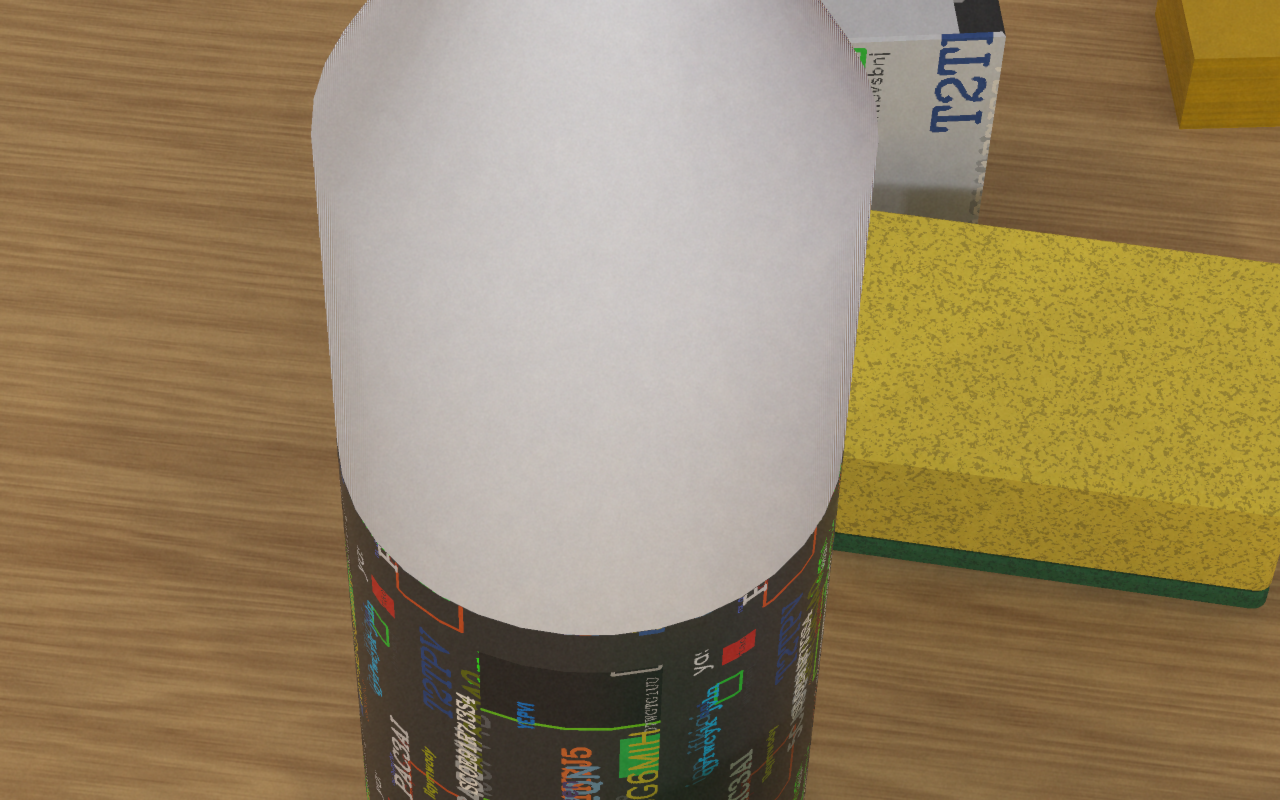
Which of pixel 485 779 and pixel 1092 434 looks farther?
pixel 1092 434

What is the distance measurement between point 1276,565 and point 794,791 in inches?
6.60

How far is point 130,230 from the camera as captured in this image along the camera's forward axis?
2.636 ft

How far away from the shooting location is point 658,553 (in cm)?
52.9

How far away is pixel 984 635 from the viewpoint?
73.4cm

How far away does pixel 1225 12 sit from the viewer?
0.822m

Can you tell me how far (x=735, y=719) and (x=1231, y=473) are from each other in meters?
0.180

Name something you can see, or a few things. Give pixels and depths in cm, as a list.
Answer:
- sponge (1065, 411): 72.6 cm

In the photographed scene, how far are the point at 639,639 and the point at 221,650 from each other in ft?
0.666

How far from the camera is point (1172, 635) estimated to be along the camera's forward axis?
73.5 cm

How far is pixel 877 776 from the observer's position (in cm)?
71.1

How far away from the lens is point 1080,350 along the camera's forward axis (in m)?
0.737

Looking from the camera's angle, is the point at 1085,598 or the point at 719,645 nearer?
the point at 719,645

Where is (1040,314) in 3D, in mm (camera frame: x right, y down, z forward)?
(90, -19, 743)

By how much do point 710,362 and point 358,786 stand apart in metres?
0.240

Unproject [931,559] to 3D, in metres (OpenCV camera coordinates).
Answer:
(0.066, 0.036, 0.744)

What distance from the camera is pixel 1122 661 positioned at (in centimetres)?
73.1

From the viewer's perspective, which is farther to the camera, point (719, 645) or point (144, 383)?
point (144, 383)
